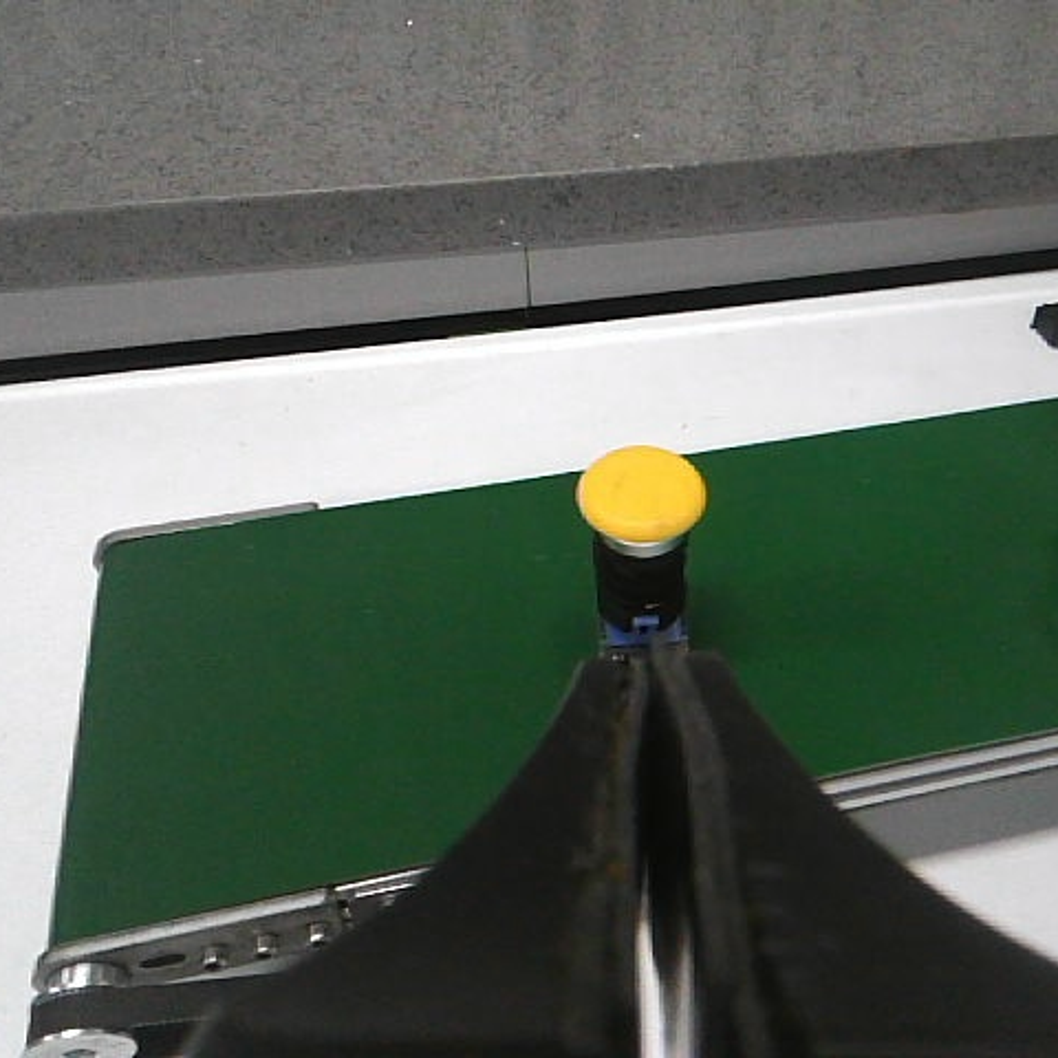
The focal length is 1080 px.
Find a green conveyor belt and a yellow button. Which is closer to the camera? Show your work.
Green conveyor belt: pixel (320, 684), depth ≈ 35.7 cm
Yellow button: pixel (644, 494), depth ≈ 30.2 cm
Depths: 30.2 < 35.7
Closer to the camera: yellow button
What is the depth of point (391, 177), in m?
0.526
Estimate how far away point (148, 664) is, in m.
0.360
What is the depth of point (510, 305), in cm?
59.7
